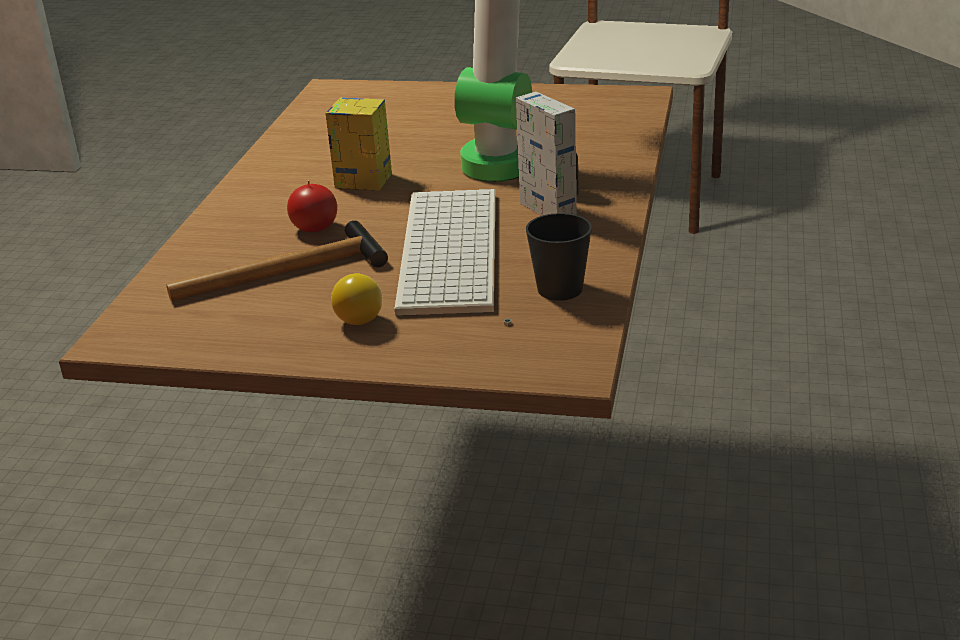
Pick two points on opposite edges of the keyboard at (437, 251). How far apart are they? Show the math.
Real span ≈ 12.9 cm
Edge pixels: (403, 251), (494, 253)
Span in pixels = √((494 − 403)² + (253 − 251)²) = 91 px
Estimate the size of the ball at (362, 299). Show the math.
Real span ≈ 6.5 cm
Edge pixels: (331, 299), (382, 299)
Span in pixels = 382 − 331 = 51 px
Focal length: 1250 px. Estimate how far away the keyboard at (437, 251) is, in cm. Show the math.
Distance from the camera = focal length × real span / span in pixels = 1250 × 12.9 / 91 = 177.2 cm
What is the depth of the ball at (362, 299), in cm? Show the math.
Distance from the camera = focal length × real span / span in pixels = 1250 × 6.5 / 51 = 159.3 cm
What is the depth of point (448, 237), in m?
1.797
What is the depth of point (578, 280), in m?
1.642
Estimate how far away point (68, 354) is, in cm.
160.0
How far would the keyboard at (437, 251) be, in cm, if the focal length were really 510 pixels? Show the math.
Distance from the camera = focal length × real span / span in pixels = 510 × 12.9 / 91 = 72.3 cm
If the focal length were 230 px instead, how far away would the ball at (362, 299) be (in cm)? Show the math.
Distance from the camera = focal length × real span / span in pixels = 230 × 6.5 / 51 = 29.3 cm
